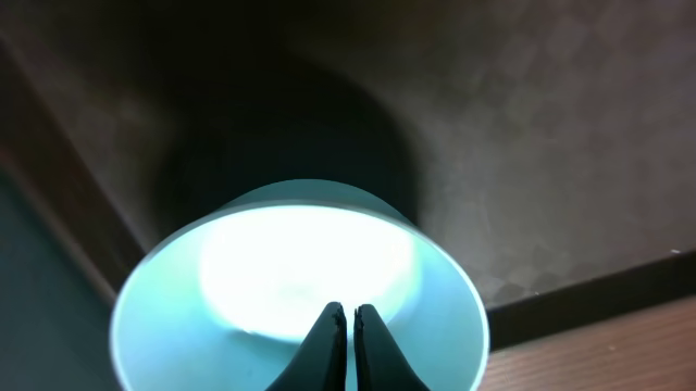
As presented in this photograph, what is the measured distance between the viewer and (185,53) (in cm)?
11.8

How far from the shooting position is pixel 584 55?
0.410 feet

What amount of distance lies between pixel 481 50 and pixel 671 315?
0.172m

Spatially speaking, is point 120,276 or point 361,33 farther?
point 120,276

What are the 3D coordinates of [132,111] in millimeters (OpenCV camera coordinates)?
(-78, -30, 124)

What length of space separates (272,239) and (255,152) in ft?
0.110

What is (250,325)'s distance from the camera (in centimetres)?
15.2

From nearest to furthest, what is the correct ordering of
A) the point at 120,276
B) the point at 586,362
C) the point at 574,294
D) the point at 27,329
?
the point at 27,329 < the point at 120,276 < the point at 574,294 < the point at 586,362

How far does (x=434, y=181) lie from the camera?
141 millimetres

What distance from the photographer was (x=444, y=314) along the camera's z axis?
0.129 metres

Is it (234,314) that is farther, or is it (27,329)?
(234,314)

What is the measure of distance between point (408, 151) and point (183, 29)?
3.47 inches

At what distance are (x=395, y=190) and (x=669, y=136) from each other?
111 millimetres

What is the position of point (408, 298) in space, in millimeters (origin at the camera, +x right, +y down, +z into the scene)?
(24, 43, 148)

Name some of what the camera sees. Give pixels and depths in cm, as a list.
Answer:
- light-blue bowl (273, 266): 14.0 cm

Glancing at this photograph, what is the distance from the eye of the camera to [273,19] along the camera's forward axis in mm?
115

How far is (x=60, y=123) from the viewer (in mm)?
124

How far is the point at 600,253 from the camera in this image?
16.0cm
